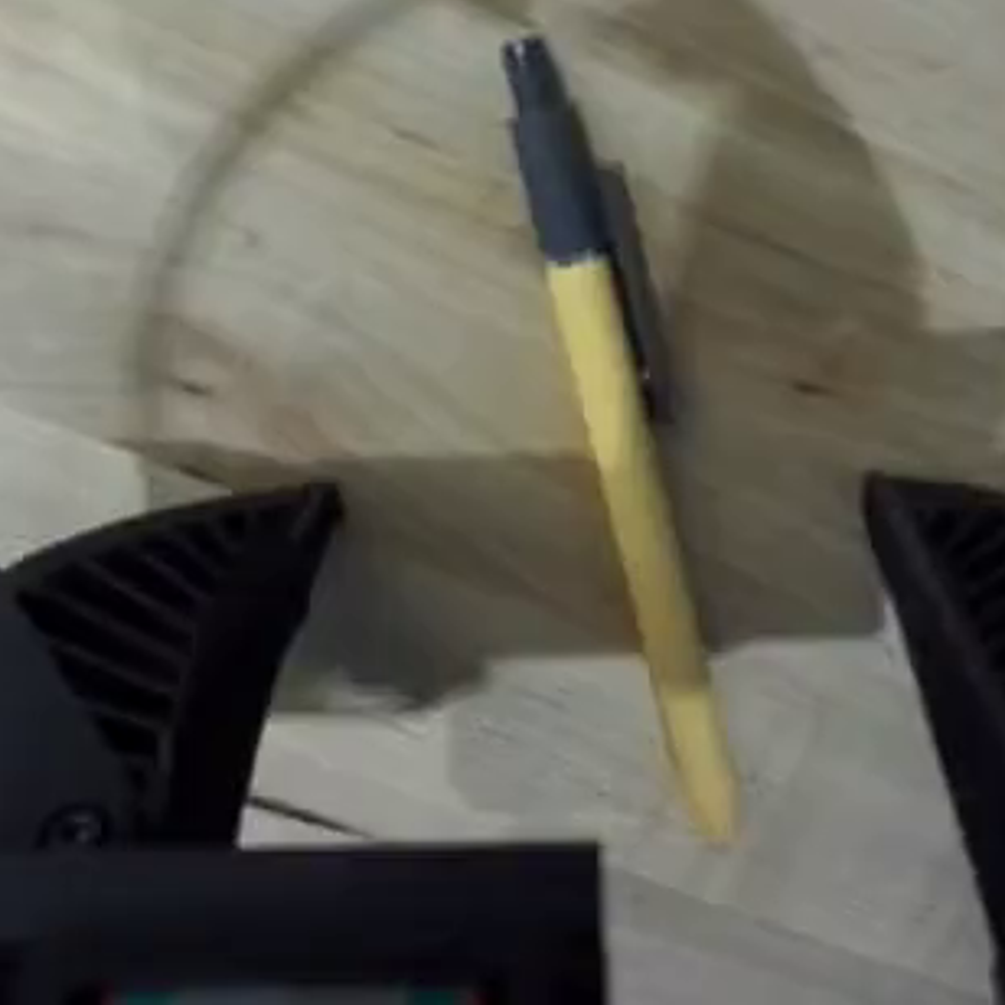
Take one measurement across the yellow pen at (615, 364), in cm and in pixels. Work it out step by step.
True span ≈ 14.4 cm
Edge pixels: (542, 42), (724, 837)
Span in the image = sqrt((724 - 542)^2 + (837 - 42)^2) = 816 px
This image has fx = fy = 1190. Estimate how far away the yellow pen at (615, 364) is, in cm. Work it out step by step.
Depth = focal length * true span / span in the image = 1190 * 14.4 / 816 = 21.0 cm
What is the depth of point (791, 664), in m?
0.218
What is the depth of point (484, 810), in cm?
22.7
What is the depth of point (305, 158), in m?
0.189
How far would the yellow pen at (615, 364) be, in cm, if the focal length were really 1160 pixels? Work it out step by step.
Depth = focal length * true span / span in the image = 1160 * 14.4 / 816 = 20.5 cm
